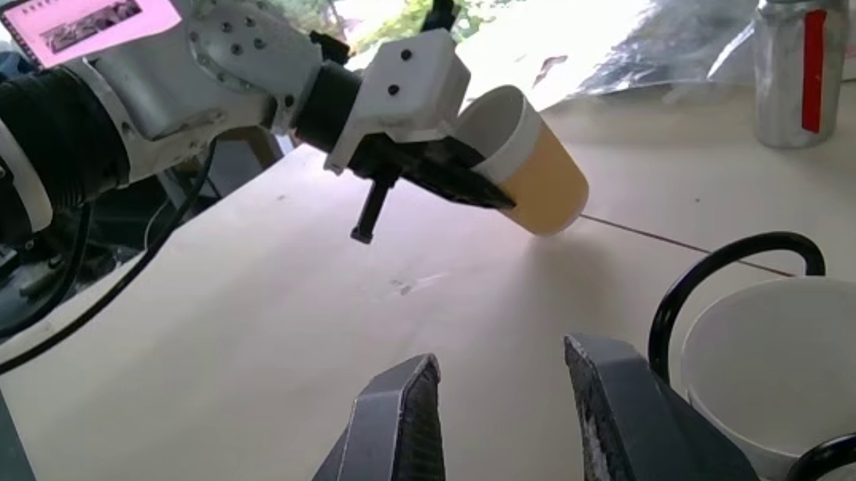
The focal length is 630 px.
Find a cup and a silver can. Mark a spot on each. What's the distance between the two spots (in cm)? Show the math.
Cup: pixel (527, 161), depth ≈ 38.9 cm
Silver can: pixel (802, 18), depth ≈ 39.4 cm
Offset in the image plane ≈ 19.9 cm
Depth offset = 39.4 - 38.9 = 0.5 cm
Total distance = √(offset in the image plane² + depth offset²) = √(19.9² + 0.5²) = 19.9 cm
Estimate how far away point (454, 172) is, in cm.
36.5
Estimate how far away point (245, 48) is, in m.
0.304
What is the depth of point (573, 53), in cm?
58.0
